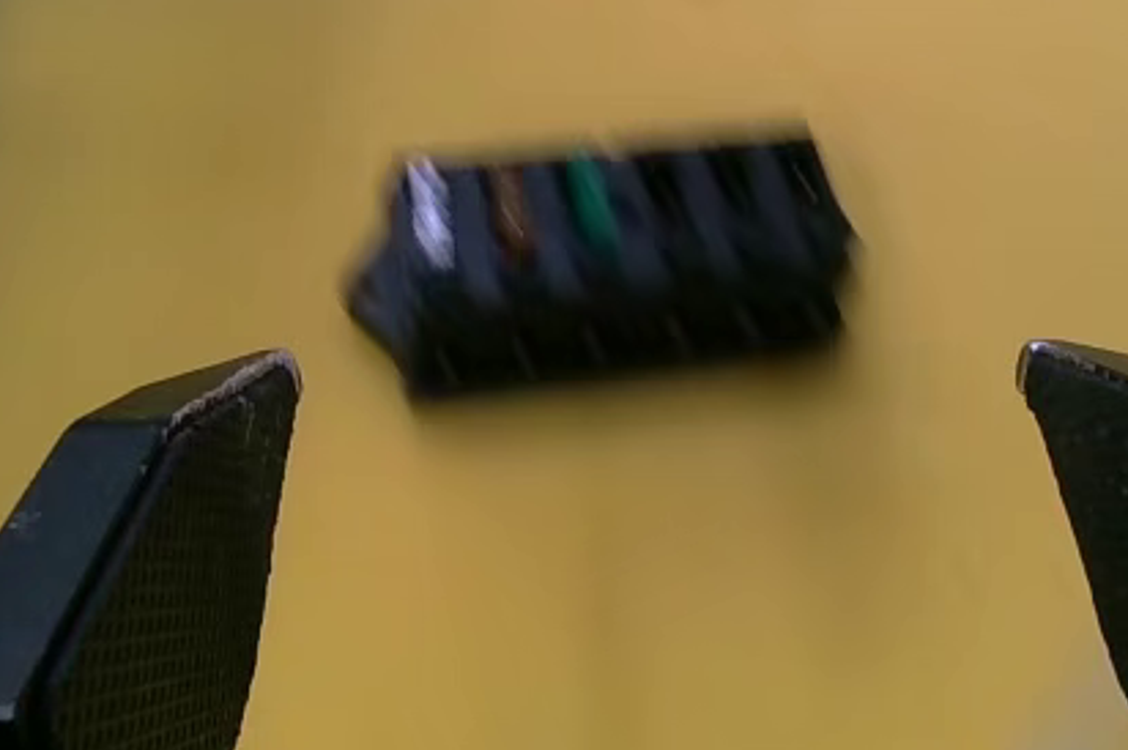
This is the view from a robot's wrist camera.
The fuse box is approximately 45 mm in width.
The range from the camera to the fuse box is 202 mm.
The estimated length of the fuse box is 103 mm.
